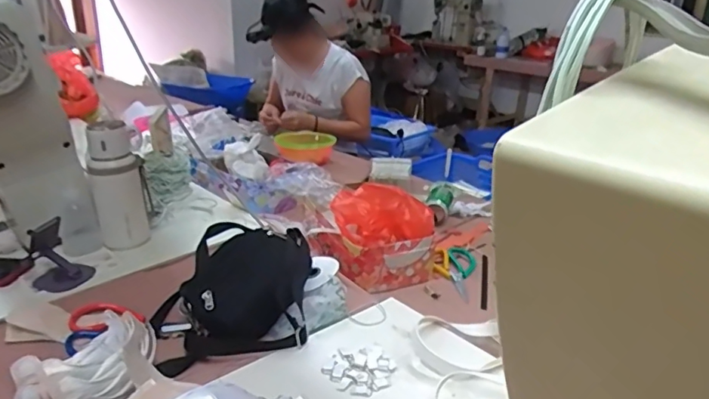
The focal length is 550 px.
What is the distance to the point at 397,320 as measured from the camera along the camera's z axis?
31.81 inches

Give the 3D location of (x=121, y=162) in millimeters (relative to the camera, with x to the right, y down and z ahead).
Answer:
(-391, -62, 915)

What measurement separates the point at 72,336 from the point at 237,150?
71.4cm

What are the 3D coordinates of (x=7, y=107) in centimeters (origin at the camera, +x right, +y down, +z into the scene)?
(-51.1, -13.5, 80.1)

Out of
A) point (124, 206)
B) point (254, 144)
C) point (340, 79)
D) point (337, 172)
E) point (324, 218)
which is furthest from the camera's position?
point (340, 79)

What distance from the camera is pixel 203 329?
776mm

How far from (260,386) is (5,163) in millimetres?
574

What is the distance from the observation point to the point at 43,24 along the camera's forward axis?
0.870 metres

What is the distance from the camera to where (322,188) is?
1.230m

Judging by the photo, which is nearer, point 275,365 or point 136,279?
point 275,365

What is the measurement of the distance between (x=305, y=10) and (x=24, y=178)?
4.009 feet

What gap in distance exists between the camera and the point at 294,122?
1.855 metres

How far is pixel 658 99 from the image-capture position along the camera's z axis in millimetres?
147

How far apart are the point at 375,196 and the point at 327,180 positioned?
26.8cm

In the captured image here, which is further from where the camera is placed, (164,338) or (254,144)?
(254,144)

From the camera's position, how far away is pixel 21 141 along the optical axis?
33.68 inches

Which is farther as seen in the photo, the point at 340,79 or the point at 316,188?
the point at 340,79

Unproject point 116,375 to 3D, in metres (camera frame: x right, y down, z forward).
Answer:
(-0.282, 0.208, 0.645)

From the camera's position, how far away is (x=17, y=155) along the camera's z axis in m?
0.866

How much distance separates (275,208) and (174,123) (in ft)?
1.561

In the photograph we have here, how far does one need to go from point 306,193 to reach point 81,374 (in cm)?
63.5

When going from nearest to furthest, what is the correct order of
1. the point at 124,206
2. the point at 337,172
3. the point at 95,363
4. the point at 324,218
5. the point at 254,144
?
the point at 95,363, the point at 124,206, the point at 324,218, the point at 254,144, the point at 337,172

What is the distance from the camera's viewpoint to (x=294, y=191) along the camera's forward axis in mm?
1207
